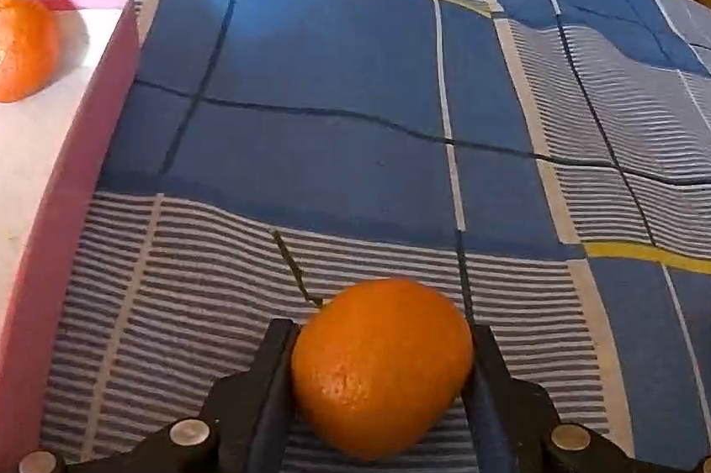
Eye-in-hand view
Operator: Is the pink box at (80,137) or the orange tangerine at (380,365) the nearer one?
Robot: orange tangerine
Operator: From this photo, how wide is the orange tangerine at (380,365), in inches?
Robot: 1.3
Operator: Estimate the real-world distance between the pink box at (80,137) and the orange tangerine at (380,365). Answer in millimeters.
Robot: 94
